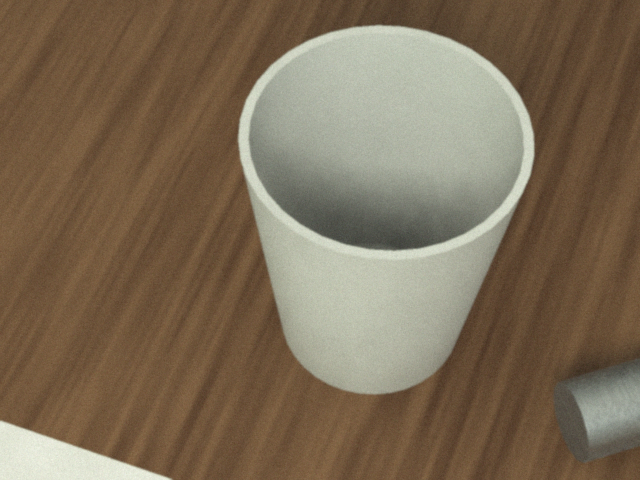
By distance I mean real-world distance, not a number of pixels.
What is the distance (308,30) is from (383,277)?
0.194 m

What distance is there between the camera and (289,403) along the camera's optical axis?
565 millimetres

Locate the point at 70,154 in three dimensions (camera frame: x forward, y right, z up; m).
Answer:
(0.621, -0.091, 0.031)

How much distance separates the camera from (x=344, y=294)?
0.502 m

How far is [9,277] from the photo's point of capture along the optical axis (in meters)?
0.590

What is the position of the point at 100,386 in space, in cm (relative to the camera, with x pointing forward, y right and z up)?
(56.7, -7.3, -4.9)

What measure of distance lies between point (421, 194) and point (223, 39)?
0.410ft

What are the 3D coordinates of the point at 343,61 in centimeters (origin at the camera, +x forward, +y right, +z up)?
(53.1, 0.7, 5.6)

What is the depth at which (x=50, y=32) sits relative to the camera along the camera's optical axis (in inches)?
25.77

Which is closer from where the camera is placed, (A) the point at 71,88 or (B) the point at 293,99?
(B) the point at 293,99

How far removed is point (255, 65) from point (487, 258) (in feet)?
0.566

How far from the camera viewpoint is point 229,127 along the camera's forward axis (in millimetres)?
630

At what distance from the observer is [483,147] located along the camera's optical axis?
1.756 ft

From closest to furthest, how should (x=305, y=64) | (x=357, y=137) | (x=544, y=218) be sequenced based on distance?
(x=305, y=64), (x=357, y=137), (x=544, y=218)

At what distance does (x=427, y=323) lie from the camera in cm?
52.3

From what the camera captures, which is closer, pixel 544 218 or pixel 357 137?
pixel 357 137

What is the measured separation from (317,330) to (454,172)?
0.070 meters

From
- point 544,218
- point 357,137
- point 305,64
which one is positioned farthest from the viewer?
point 544,218

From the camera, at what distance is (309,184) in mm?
563

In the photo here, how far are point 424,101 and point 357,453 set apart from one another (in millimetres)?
116

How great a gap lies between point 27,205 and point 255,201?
14.0cm

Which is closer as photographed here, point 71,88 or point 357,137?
point 357,137

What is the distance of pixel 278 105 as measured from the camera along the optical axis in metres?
0.525
